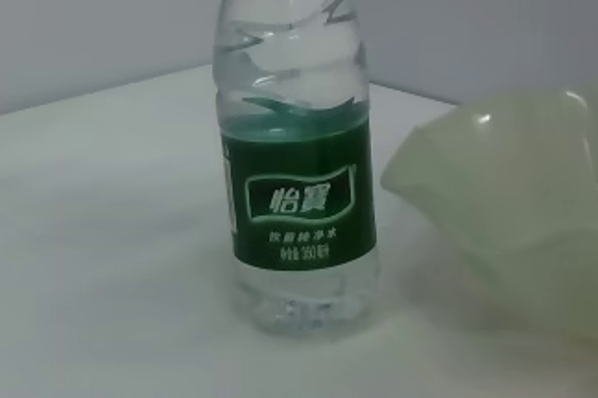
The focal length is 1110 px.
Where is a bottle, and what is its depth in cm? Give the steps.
Pixel: (290, 58)
Edge pixels: (217, 107), (368, 93)
Size in the image = √((368 - 217)² + (107 - 93)²) = 152 px
Actual size ≈ 5.7 cm
Distance from the camera = focal length · actual size / size in the image = 1110 · 5.7 / 152 = 41.6 cm
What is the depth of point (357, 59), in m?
0.419
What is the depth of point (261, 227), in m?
0.430
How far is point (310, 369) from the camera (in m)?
0.435
